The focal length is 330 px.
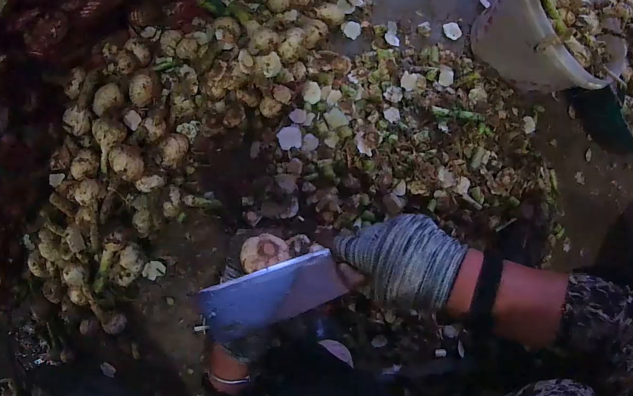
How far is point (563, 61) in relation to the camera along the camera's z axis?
14.85 inches

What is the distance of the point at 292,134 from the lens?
556 mm

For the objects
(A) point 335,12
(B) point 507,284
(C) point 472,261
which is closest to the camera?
(B) point 507,284

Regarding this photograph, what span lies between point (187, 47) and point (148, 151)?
17.8 centimetres

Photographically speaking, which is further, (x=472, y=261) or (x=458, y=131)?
(x=458, y=131)

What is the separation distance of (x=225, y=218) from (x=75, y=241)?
287mm

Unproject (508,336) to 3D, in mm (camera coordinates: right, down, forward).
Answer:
(178, 131, 252)

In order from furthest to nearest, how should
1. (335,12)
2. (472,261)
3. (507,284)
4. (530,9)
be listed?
(335,12)
(530,9)
(472,261)
(507,284)

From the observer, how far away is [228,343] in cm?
27.9

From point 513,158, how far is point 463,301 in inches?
16.94

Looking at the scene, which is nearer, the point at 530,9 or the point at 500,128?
the point at 530,9

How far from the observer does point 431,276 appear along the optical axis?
27.9 centimetres

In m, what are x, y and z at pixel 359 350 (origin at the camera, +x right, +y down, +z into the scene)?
(0.081, 0.301, 0.597)

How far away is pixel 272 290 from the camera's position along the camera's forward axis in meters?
0.281

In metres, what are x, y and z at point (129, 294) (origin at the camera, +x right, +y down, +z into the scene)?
(-0.368, 0.188, 0.553)

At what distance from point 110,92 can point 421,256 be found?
0.487m

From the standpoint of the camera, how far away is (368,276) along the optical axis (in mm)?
300

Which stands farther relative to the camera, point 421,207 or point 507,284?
point 421,207

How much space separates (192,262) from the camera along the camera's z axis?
0.570 m

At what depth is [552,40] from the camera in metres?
0.364

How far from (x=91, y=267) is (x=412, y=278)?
0.533m

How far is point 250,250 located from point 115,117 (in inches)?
13.05

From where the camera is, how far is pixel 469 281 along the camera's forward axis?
273mm
